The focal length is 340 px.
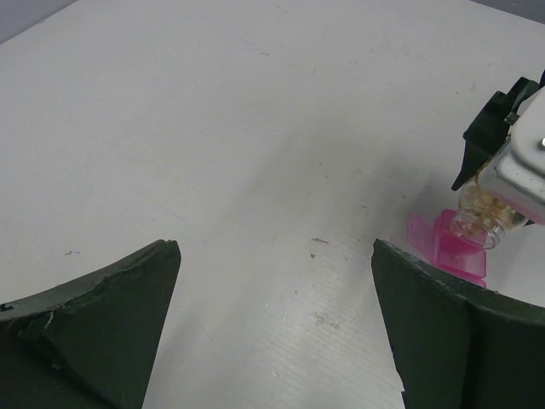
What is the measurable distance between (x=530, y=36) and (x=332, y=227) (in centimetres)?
42.9

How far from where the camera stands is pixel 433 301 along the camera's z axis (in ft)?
0.297

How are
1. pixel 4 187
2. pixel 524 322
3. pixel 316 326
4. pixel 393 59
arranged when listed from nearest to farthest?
pixel 524 322
pixel 316 326
pixel 4 187
pixel 393 59

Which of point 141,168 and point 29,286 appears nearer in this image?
point 29,286

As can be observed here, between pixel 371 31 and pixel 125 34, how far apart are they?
13.03 inches

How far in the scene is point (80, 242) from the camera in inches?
11.36

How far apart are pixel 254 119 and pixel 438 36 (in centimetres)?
29.9

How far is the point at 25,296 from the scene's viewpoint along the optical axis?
26.5 centimetres

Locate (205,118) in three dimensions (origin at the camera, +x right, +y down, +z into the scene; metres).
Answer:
(-0.074, -0.097, 0.365)

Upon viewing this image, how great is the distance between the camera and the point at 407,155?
0.348 m

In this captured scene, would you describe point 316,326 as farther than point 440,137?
No

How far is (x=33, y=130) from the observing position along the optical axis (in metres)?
0.351

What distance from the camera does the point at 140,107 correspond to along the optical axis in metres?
0.371

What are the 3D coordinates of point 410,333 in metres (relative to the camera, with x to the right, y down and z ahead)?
(0.044, 0.040, 0.106)

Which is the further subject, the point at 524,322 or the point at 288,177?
the point at 288,177

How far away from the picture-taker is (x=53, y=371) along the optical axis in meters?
0.068

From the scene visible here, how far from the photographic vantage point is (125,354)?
0.101 metres

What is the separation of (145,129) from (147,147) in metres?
0.025

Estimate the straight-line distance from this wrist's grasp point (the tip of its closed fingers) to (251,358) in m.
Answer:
0.136

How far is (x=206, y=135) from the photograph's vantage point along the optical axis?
35.3 centimetres

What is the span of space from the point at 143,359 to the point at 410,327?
0.294 ft

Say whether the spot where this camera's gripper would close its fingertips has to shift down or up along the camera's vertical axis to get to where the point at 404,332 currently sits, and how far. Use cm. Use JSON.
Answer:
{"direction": "down", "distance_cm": 2.4}

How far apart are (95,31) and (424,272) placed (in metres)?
0.507

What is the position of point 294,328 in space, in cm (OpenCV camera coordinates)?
(1.7, 9.3, 25.8)

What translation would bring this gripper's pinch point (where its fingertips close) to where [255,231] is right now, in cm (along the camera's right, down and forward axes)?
(-1.6, 0.3, 15.0)

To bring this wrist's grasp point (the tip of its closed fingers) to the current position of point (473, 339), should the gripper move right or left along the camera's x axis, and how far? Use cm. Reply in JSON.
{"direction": "right", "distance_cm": 4.4}

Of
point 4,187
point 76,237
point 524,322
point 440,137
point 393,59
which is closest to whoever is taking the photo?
point 524,322
